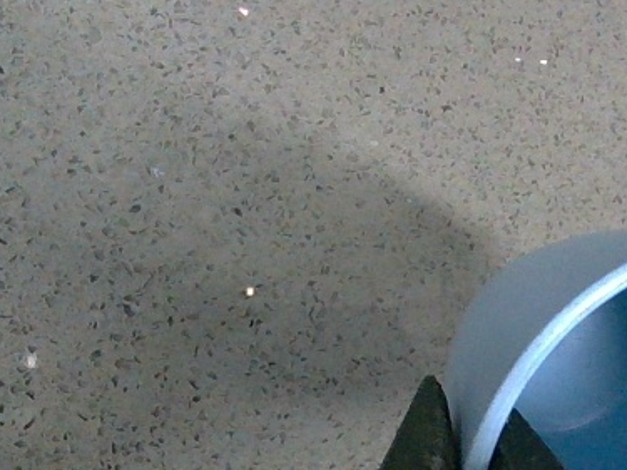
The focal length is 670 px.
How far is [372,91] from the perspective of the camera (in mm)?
243

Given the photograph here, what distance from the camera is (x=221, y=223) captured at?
21.2cm

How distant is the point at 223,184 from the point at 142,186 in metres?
0.02

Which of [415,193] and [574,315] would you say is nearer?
[574,315]

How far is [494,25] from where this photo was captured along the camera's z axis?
10.70 inches

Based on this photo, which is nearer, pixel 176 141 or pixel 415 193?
pixel 176 141

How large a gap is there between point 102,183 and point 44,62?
3.8 centimetres

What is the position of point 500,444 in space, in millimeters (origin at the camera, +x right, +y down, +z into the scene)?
(23, 26, 80)

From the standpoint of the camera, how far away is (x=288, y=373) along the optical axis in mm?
209

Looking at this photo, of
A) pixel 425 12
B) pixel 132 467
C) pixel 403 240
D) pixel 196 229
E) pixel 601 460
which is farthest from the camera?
pixel 425 12

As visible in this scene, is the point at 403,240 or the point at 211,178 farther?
the point at 403,240

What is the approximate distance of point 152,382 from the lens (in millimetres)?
194

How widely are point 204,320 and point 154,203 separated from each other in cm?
3.8

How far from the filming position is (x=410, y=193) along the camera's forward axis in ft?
0.79

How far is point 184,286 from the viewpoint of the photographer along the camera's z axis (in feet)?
0.67

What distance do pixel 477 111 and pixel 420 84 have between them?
0.086 feet

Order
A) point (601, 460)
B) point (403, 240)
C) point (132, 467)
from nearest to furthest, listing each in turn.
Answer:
point (601, 460)
point (132, 467)
point (403, 240)

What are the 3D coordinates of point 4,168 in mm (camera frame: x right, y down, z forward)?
(-83, -18, 193)

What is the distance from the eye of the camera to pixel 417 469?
0.07 meters

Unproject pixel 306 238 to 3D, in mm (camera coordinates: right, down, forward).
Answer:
(-2, 1, 221)

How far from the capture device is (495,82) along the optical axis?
0.870ft

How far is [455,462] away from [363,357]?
0.14 m

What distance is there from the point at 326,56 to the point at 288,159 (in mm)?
42
